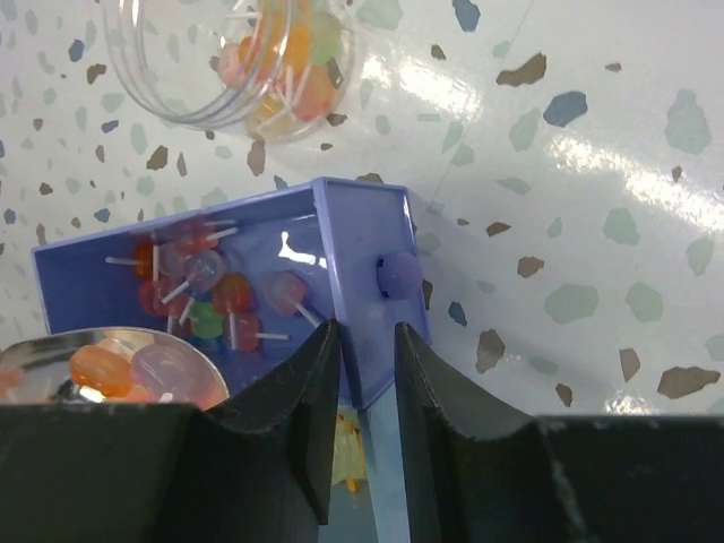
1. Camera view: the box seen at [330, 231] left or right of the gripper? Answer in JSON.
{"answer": "left"}
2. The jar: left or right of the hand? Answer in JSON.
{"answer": "left"}
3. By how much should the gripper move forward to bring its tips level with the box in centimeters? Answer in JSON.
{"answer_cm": 1.6}
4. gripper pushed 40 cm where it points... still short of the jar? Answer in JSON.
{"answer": false}
